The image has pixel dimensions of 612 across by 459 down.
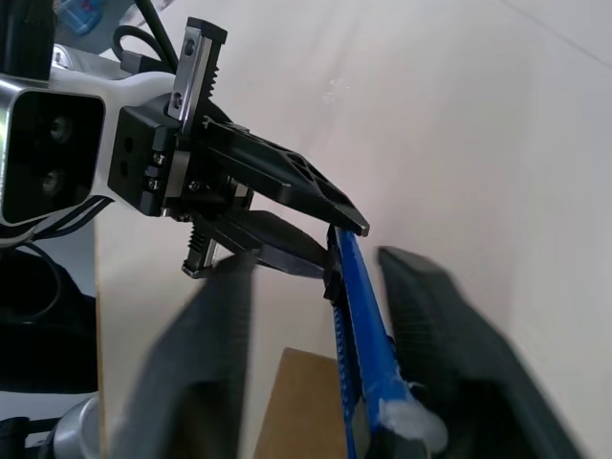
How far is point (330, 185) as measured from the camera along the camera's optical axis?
13.3cm

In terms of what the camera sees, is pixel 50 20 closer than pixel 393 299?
No

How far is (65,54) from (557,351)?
0.244m

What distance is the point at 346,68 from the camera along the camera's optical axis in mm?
315

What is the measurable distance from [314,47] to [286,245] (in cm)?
27.3

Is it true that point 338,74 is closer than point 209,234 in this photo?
No

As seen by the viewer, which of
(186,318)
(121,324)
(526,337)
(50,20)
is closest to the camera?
(186,318)

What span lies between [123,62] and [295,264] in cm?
12.6

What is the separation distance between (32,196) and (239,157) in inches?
2.58

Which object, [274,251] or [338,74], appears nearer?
[274,251]

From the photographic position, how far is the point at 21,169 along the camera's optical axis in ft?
0.358

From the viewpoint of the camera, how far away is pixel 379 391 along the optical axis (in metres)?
0.064

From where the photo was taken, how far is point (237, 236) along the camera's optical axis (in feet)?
0.456

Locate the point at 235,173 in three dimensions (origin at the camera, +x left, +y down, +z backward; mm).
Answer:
(23, -20, -136)

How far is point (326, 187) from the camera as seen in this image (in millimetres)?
131

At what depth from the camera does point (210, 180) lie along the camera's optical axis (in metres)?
0.152

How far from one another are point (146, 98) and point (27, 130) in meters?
0.050

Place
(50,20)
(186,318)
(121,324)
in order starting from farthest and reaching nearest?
(121,324) → (50,20) → (186,318)

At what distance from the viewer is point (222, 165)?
139mm

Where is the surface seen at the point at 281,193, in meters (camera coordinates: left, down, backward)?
(0.006, -0.012, -0.127)

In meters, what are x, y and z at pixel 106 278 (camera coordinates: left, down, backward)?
(0.171, 0.044, -0.334)

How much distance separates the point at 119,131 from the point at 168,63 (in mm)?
55

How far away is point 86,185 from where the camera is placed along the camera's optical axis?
0.440ft
